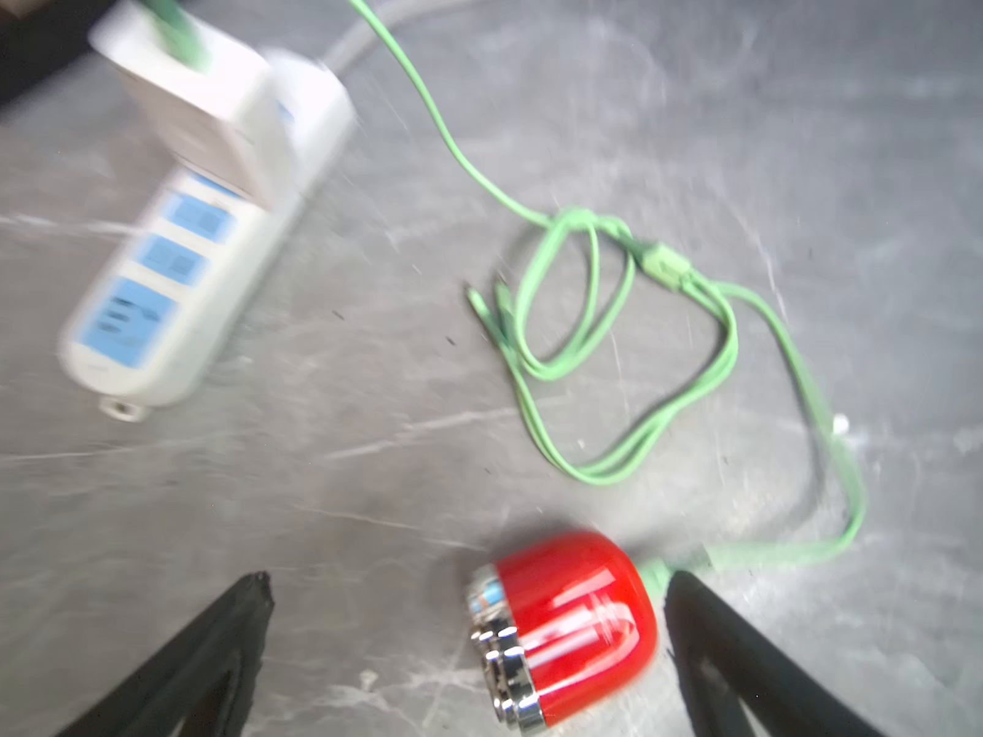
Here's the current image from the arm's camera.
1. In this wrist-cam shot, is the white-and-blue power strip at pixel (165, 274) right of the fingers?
No
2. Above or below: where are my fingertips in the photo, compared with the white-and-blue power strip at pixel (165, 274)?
Below
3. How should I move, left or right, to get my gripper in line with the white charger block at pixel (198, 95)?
Left
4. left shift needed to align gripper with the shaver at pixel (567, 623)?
No
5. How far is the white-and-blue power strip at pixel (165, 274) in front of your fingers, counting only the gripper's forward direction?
13.2cm
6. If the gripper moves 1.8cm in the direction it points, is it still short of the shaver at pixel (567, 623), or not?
Yes
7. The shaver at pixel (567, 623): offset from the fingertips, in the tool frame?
3.5cm to the right, 5.7cm down and 3.0cm forward
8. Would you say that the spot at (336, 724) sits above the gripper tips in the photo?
No
